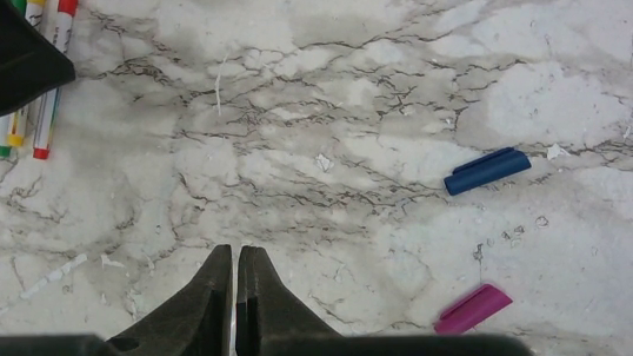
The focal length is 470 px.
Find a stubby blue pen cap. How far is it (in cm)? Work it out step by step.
Pixel: (498, 165)
Opposite edges: (445, 185), (525, 155)
Apparent size = sqrt((525 - 445)^2 + (185 - 155)^2) = 85 px
True size: about 4.2 cm
Depth = focal length * true size / apparent size = 470 * 4.2 / 85 = 23.2 cm
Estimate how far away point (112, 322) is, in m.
0.312
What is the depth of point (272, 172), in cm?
28.3
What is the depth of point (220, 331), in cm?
9.9
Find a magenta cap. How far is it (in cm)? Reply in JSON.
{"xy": [487, 298], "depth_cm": 24.2}
